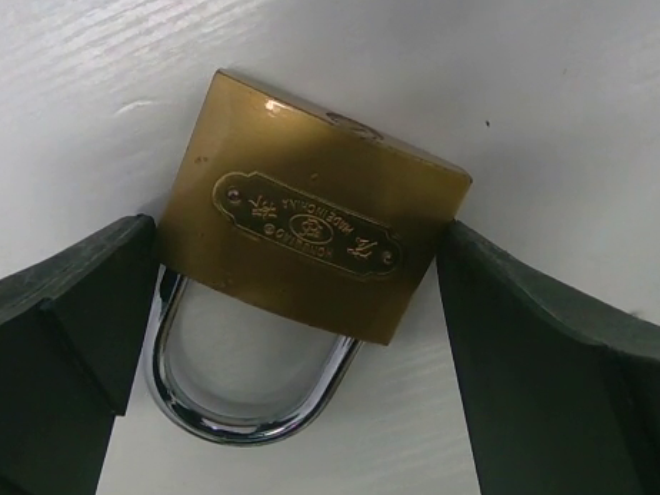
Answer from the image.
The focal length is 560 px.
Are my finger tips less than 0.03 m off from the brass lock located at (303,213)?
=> Yes
